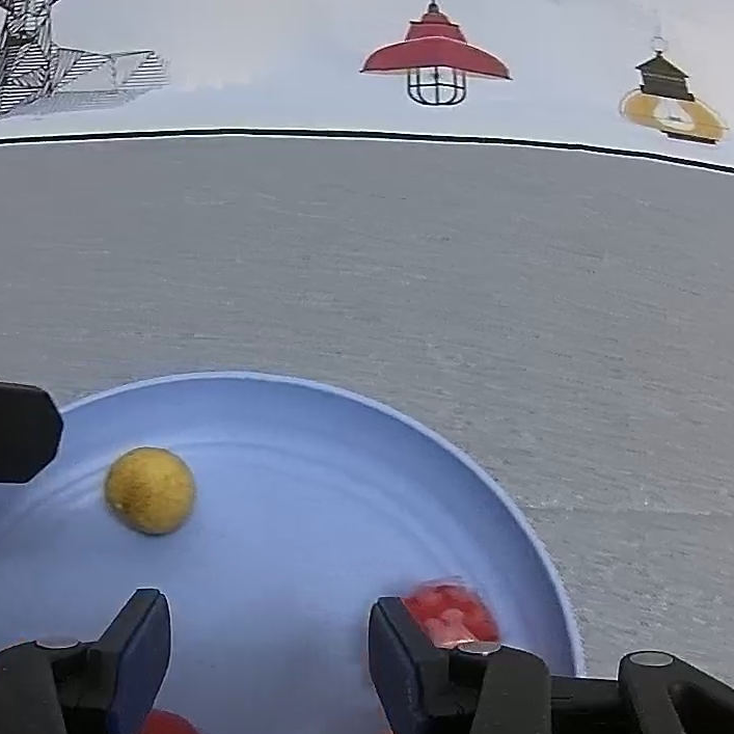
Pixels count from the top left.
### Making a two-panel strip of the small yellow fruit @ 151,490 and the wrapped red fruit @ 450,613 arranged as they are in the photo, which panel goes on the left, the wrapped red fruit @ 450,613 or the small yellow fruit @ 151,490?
the small yellow fruit

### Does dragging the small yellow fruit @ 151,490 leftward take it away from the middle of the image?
yes

